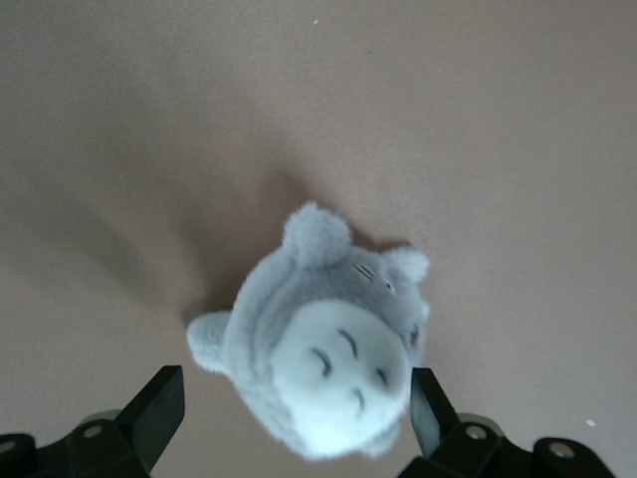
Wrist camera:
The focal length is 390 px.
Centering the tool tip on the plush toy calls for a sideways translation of 10 mm right.
